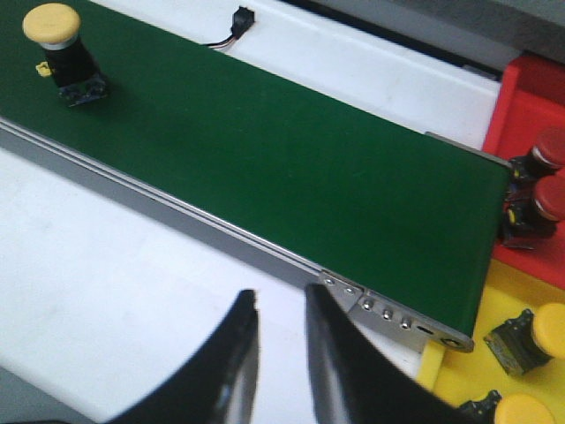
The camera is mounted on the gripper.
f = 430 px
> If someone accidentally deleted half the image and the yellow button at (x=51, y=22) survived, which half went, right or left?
Right.
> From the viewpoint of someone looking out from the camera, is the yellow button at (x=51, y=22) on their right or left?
Left.
